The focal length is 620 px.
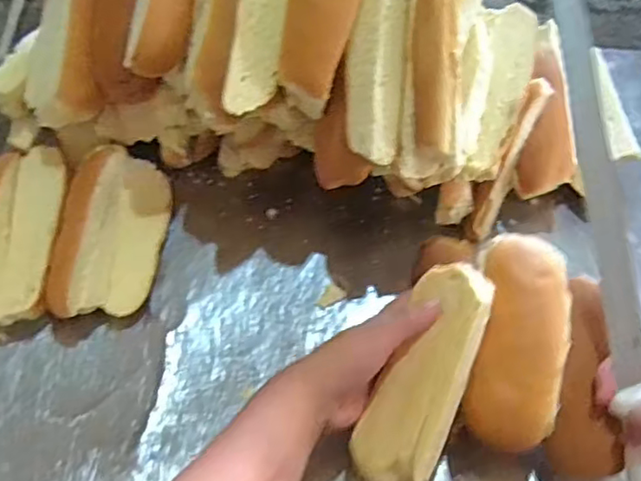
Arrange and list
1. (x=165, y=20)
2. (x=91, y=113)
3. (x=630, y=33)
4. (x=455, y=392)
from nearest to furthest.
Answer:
(x=455, y=392) → (x=165, y=20) → (x=91, y=113) → (x=630, y=33)

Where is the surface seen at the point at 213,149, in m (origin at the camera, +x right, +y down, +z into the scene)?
(-0.103, -0.088, 0.616)

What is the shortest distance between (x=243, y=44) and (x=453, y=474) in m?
0.361

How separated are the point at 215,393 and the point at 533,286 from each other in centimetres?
26.9

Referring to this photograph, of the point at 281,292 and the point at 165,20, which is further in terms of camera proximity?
the point at 281,292

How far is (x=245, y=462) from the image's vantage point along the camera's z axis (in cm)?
35.5

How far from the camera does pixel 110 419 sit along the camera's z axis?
0.503m

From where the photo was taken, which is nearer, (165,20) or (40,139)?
(165,20)

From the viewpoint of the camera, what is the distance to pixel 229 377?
519mm

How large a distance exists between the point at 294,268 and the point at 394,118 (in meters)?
0.177

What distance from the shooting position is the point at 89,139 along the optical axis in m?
0.595

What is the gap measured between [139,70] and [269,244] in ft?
0.606

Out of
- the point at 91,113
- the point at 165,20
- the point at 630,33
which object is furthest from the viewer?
the point at 630,33

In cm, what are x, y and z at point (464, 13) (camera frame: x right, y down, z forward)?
(11.6, -18.1, 49.2)

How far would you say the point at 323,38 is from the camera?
1.498ft

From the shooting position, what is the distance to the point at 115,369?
52.8 centimetres

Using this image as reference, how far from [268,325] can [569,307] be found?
0.831 ft

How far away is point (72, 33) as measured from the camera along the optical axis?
0.524m

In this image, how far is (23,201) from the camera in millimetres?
564

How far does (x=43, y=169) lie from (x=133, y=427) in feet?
0.813

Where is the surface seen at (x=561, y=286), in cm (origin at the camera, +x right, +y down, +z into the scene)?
(17.2, 3.3, 42.5)

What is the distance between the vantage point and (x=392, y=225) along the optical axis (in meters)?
0.589
